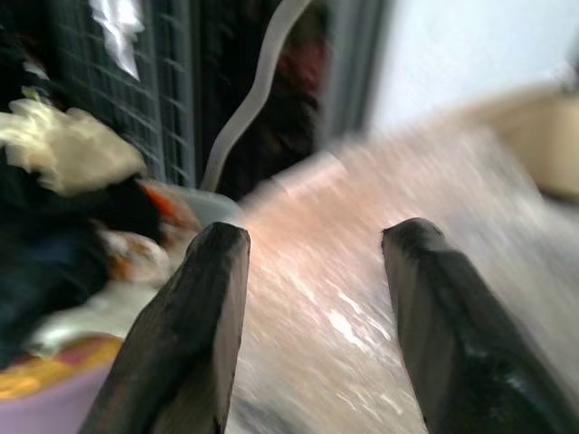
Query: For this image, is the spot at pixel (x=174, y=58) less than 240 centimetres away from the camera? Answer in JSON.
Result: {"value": true}
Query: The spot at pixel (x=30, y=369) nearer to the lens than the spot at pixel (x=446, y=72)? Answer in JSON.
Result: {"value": true}
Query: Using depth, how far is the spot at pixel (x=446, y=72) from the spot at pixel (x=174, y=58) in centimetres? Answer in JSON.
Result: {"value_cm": 87.2}
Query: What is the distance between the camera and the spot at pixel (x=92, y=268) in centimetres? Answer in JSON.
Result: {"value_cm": 37.0}
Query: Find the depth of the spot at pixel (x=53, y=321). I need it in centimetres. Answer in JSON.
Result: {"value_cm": 34.3}
